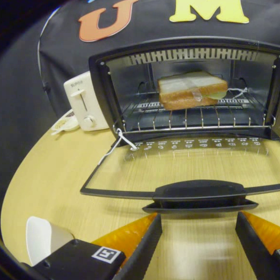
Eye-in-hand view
ok so the white pop-up toaster @ (84, 102) and the black toaster oven @ (201, 88), which one is further away from the camera in this shot
Use a full sentence.
Answer: From the camera's viewpoint, the farther of the white pop-up toaster @ (84, 102) and the black toaster oven @ (201, 88) is the white pop-up toaster.
What is the distance between the camera and the spot at (145, 84)? Tell me briefly.
Answer: The depth of the spot at (145, 84) is 37.2 centimetres.
Give me the range from the camera to the spot at (170, 262). Tell me briefly.
Answer: The spot at (170, 262) is at a depth of 10.5 centimetres.
